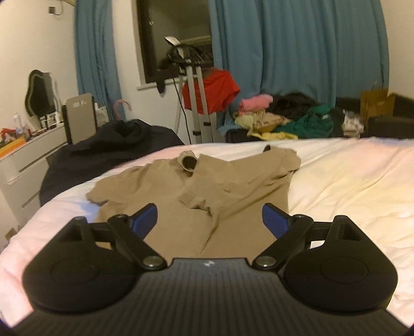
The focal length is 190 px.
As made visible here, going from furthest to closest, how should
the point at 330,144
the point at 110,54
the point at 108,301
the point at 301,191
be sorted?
the point at 110,54
the point at 330,144
the point at 301,191
the point at 108,301

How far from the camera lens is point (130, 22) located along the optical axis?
1314mm

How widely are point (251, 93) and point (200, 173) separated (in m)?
1.00

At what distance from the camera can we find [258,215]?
0.28 m

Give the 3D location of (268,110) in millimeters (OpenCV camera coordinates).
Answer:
(368, -320, 1155)

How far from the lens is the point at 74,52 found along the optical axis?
146.6cm

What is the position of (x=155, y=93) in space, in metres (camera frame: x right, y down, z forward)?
(-0.491, -0.607, 1.588)

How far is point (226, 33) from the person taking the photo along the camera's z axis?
1.02m

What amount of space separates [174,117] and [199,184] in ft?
4.49

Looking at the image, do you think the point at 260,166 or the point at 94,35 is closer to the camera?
the point at 260,166

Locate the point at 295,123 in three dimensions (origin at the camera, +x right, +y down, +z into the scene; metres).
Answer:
(0.500, -0.221, 1.021)

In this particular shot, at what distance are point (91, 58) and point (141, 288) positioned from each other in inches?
84.74

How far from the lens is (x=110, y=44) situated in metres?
1.42

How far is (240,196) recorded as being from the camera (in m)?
0.32

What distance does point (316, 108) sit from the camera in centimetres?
100.8

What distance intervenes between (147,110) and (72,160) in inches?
52.23

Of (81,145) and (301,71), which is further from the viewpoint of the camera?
(301,71)

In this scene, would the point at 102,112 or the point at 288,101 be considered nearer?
the point at 288,101

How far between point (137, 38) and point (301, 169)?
1.75m

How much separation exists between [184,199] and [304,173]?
26.5 cm

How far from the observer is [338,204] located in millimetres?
303

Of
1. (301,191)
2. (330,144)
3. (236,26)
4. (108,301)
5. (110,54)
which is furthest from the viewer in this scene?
(110,54)

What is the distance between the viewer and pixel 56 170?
0.43 meters
